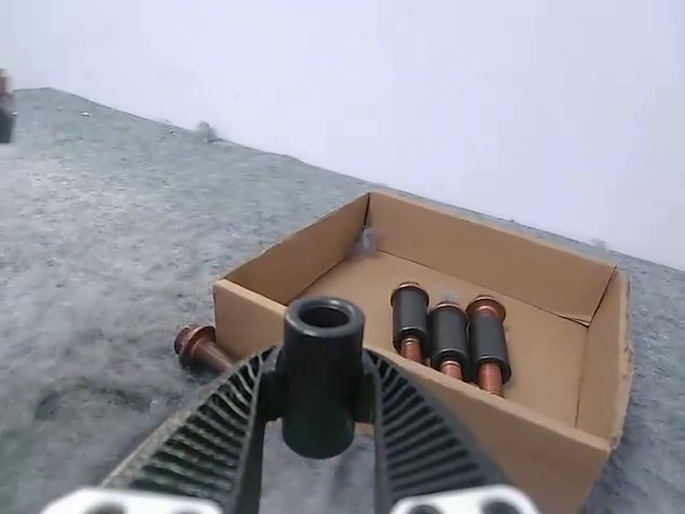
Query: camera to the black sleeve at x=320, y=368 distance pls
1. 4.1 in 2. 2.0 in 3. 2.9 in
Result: 1
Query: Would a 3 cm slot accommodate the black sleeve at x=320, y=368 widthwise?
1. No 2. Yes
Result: 2
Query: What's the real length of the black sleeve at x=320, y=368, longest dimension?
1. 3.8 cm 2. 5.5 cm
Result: 1
